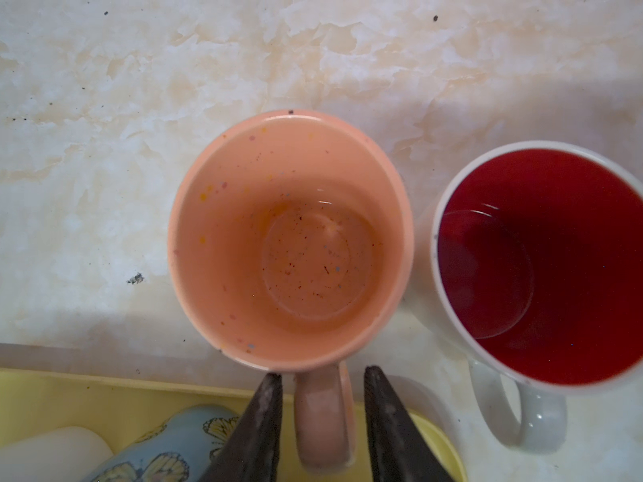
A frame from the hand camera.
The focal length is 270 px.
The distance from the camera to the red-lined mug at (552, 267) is 14.6 centimetres.
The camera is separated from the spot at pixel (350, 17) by 21.8 centimetres.
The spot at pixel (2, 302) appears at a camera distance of 20.9 centimetres.
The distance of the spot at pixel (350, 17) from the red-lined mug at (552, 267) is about 22.5 centimetres.
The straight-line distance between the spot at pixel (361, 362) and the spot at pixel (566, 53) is 25.4 centimetres.
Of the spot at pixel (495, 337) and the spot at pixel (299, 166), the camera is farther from the spot at pixel (495, 337).
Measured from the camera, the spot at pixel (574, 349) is 11.2 centimetres away.
